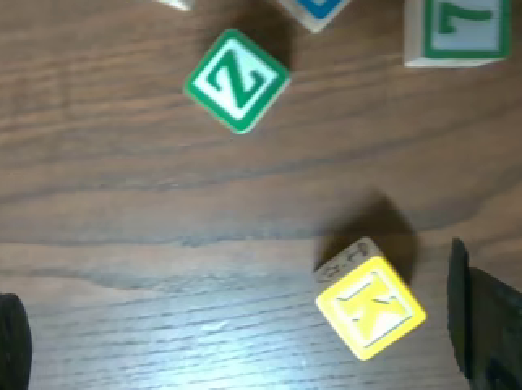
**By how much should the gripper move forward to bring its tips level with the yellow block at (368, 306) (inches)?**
3.1 inches.

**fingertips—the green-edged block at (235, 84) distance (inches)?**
4.6 inches.

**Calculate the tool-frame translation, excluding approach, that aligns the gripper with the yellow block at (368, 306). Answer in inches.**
2.1 inches to the right, 2.6 inches down.

